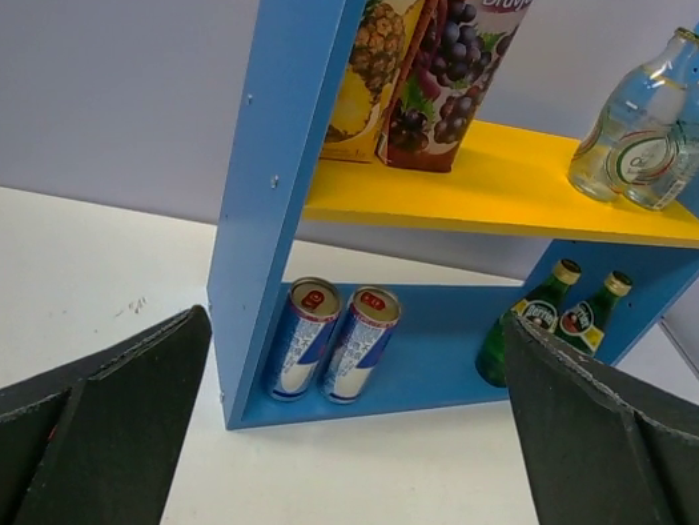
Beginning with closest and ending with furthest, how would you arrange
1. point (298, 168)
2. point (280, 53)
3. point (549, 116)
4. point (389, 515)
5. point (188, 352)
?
1. point (188, 352)
2. point (298, 168)
3. point (280, 53)
4. point (389, 515)
5. point (549, 116)

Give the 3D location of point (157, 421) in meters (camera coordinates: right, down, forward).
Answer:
(-0.043, 0.036, 0.119)

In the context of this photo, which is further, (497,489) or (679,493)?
(497,489)

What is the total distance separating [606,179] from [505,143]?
0.371 feet

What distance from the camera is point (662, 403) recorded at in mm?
82

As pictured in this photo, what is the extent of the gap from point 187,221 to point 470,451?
0.475 meters

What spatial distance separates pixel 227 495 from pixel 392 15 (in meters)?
0.416

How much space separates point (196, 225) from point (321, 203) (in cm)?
41.1

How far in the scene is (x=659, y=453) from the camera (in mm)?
66

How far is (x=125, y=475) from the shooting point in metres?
0.105

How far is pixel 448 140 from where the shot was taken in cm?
42.9

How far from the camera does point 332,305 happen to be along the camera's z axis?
1.593 feet

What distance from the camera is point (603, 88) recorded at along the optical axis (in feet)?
2.202

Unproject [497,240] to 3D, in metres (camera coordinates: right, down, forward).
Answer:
(0.238, -0.035, 0.827)

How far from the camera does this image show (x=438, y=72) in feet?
1.267

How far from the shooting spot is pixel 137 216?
2.330 feet

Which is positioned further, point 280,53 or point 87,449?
point 280,53

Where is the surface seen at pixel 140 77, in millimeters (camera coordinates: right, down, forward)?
(-241, -213, 609)

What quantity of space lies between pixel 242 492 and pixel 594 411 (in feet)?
1.484

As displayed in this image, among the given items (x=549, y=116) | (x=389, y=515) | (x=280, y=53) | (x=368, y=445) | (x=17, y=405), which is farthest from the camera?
(x=549, y=116)

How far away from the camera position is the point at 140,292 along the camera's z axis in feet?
2.018

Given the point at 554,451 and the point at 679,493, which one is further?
the point at 554,451

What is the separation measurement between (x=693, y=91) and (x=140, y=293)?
627mm
